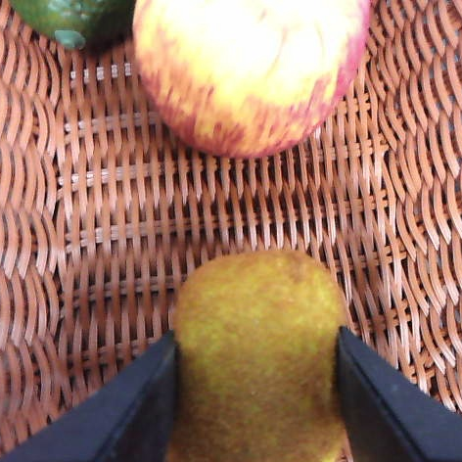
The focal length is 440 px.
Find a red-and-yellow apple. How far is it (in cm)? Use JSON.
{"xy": [252, 69], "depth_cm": 11.7}
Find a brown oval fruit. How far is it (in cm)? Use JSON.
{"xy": [257, 363], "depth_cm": 10.8}
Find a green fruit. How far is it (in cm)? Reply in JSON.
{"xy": [74, 15], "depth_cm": 14.7}
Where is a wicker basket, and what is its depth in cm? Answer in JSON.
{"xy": [447, 246], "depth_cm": 15.8}
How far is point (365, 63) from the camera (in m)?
0.192
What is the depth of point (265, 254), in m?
0.125
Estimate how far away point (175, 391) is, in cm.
11.1
